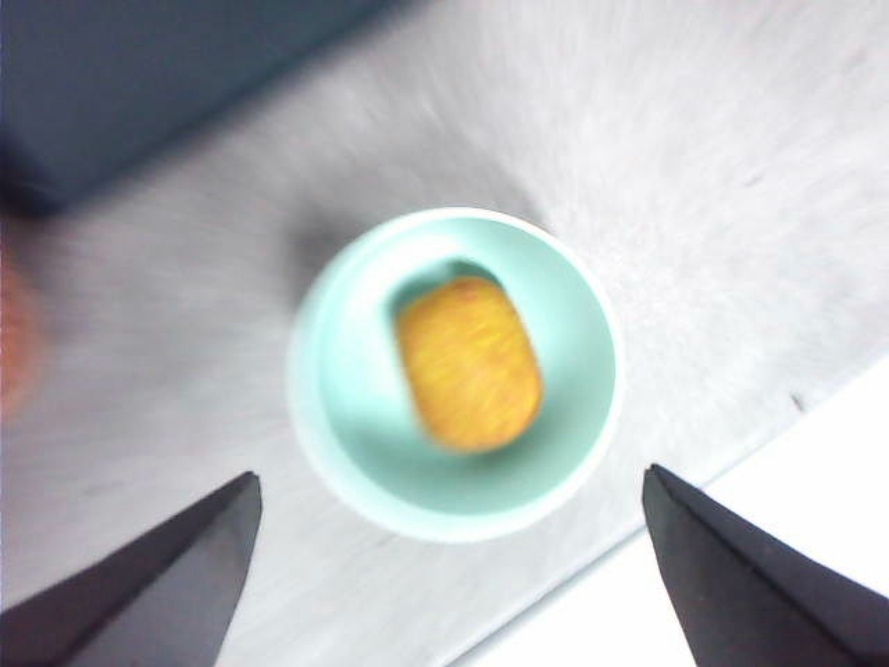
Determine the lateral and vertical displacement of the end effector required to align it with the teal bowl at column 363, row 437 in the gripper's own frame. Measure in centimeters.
Move the gripper 4.0 cm to the left and 6.4 cm down.
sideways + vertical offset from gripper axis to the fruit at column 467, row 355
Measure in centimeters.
To line the gripper up with the fruit at column 467, row 355 in its own frame, it should move 0.4 cm to the right and 2.3 cm down.
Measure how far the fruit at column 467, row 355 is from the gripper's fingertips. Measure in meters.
Roughly 0.125 m.
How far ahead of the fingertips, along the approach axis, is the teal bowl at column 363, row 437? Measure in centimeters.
13.0 cm forward.
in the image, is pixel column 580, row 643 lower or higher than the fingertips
In the image, pixel column 580, row 643 appears lower than the fingertips.
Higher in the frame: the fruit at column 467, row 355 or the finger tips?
In the frame, the fruit at column 467, row 355 appears higher than the finger tips.
